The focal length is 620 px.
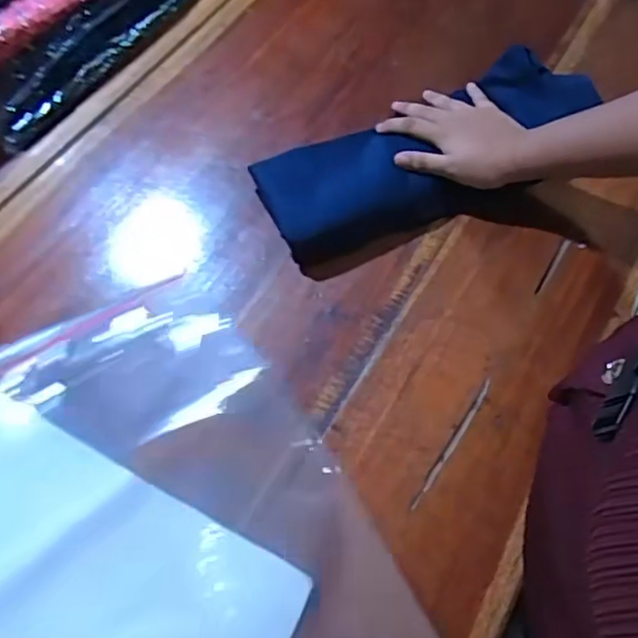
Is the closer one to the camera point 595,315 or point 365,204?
point 595,315

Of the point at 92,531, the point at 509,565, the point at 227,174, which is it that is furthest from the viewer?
the point at 227,174

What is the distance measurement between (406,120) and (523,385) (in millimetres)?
293

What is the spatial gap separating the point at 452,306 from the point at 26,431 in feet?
1.10

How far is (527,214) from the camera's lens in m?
0.58

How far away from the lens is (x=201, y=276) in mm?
600

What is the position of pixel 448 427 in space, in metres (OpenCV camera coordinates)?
(0.111, 0.090, 0.507)

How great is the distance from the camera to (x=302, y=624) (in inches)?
17.86

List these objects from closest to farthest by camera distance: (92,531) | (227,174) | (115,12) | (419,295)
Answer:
(92,531)
(419,295)
(227,174)
(115,12)

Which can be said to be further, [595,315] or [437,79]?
[437,79]

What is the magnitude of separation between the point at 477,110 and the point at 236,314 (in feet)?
1.00

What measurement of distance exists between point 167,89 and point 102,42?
0.09 meters

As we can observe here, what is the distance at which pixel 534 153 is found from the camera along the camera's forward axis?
51.4 centimetres

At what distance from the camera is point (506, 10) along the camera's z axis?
74.5 cm

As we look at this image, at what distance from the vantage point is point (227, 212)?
642 millimetres

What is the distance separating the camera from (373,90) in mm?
674

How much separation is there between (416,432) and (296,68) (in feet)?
1.44

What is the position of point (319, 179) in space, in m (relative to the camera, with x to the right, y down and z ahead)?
(0.005, -0.132, 0.590)

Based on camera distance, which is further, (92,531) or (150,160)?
(150,160)

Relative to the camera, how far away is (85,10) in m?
0.71

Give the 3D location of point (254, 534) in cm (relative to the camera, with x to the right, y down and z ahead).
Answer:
(-4.1, 16.0, 49.1)

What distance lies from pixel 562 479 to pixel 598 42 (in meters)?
0.57

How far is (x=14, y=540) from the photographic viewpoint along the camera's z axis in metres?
0.47
